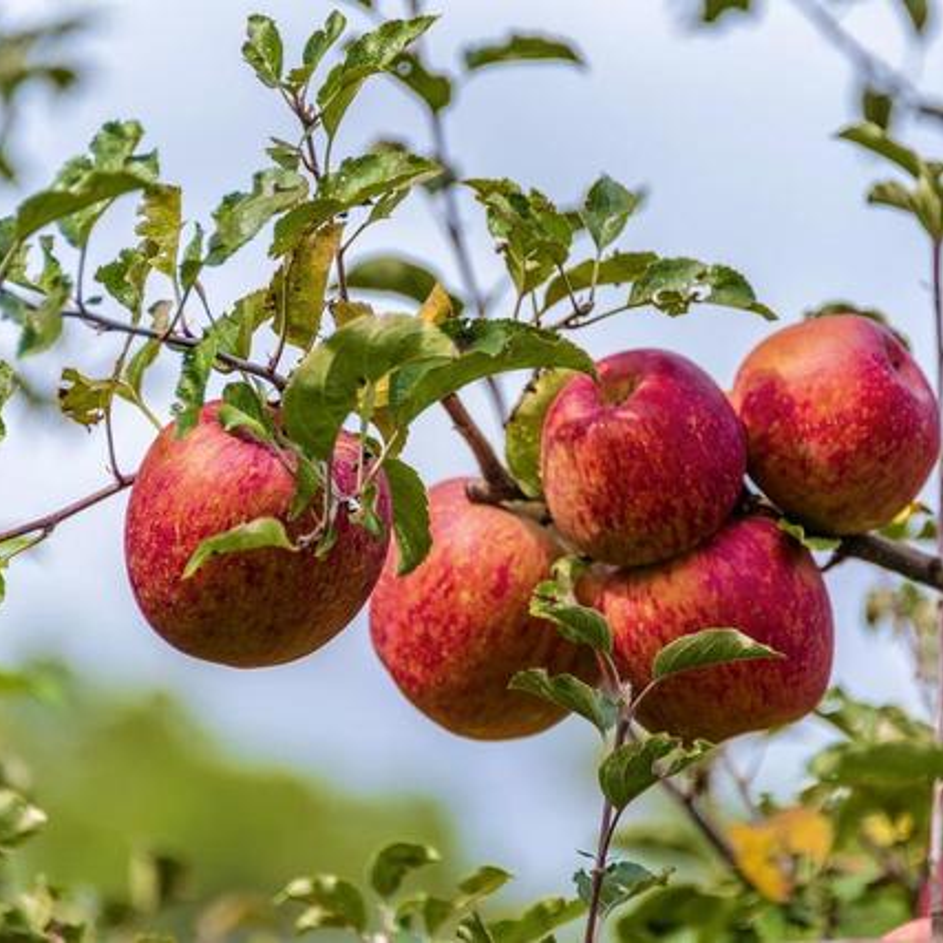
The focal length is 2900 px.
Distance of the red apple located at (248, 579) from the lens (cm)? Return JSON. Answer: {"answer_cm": 85.3}
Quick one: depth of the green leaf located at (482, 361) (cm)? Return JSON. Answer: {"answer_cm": 80.6}
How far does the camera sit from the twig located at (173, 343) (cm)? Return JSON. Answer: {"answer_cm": 82.0}
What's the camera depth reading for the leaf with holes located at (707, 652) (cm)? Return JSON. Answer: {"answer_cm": 86.2}
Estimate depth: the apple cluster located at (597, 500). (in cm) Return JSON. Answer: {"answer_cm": 93.4}
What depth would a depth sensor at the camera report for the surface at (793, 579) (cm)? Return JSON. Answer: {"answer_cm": 94.7}
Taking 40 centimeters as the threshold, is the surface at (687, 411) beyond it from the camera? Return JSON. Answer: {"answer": true}
